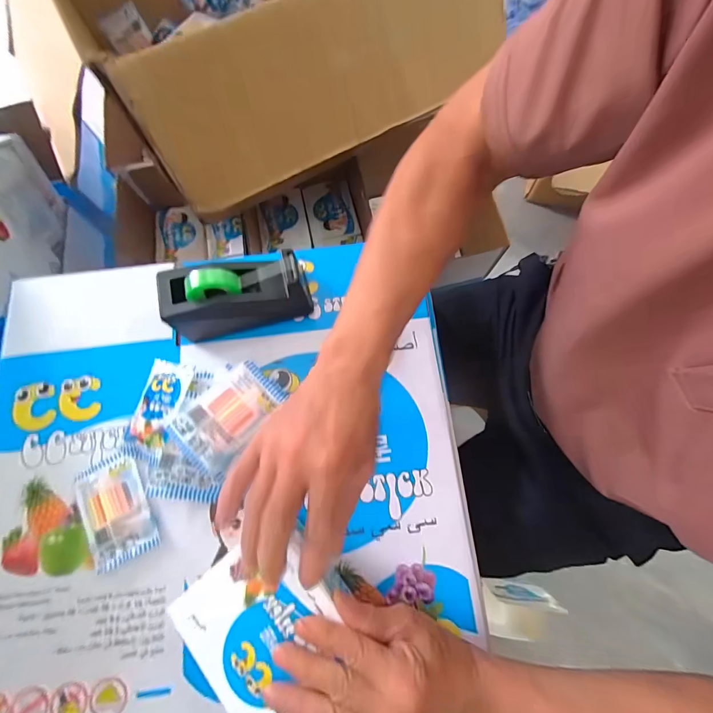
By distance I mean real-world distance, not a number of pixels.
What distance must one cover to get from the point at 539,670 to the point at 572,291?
0.295 meters

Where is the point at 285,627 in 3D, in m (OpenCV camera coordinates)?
(-0.054, 0.208, 0.263)

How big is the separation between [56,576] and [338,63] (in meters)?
0.721

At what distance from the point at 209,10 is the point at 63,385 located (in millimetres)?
688

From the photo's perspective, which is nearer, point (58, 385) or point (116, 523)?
point (116, 523)

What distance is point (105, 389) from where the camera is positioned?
0.392m

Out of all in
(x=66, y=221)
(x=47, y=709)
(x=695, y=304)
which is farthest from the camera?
(x=66, y=221)

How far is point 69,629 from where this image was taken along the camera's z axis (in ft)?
1.072

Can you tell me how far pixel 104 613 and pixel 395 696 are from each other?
11.30 inches

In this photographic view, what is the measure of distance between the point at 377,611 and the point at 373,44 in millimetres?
678

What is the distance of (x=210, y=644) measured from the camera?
0.261 metres

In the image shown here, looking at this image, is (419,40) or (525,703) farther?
(419,40)

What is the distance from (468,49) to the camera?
0.533 meters

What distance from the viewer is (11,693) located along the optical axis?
0.316 metres

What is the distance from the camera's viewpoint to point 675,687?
24.9 centimetres

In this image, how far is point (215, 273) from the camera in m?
0.337

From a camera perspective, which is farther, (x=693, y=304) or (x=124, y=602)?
(x=124, y=602)

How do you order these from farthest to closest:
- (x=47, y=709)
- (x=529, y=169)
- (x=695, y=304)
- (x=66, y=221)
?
1. (x=66, y=221)
2. (x=47, y=709)
3. (x=529, y=169)
4. (x=695, y=304)

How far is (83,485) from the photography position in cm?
36.0

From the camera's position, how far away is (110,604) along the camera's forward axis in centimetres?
33.3

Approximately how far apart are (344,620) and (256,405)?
0.198 meters

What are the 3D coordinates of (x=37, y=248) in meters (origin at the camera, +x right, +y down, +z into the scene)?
(-0.516, -0.176, 0.557)

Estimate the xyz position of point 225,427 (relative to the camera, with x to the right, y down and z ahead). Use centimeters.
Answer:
(-13.0, 7.0, 34.1)
